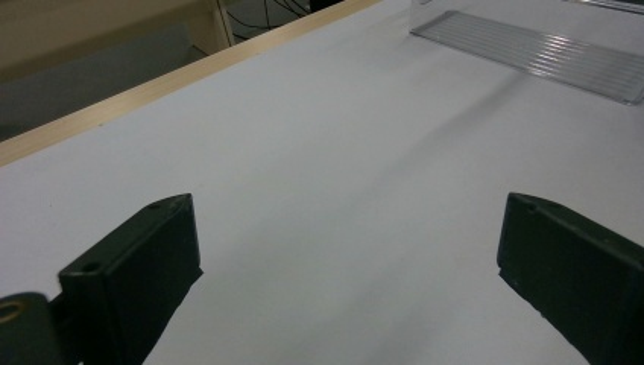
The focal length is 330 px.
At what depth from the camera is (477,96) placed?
32.3cm

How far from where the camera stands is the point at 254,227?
233mm

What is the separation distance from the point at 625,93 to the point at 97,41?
1.660m

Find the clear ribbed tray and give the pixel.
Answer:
[533, 52]

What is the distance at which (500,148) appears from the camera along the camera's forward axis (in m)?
0.270

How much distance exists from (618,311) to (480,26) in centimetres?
44.0

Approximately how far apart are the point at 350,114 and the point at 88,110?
32.6cm

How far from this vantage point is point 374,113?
31.6cm

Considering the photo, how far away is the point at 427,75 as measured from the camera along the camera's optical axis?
1.166 ft

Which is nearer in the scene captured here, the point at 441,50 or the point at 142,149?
the point at 142,149

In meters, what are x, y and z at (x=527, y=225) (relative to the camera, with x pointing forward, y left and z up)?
(0.087, -0.055, -0.011)

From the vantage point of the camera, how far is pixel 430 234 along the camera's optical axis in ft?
0.716

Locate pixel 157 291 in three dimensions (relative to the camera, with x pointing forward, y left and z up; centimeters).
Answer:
(7.3, 3.7, -2.4)

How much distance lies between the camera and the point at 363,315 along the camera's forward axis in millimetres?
185

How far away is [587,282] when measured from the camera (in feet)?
0.234

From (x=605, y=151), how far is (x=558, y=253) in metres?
0.250

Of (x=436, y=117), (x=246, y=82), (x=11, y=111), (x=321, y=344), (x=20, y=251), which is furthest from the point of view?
(x=11, y=111)

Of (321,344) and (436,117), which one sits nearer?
(321,344)
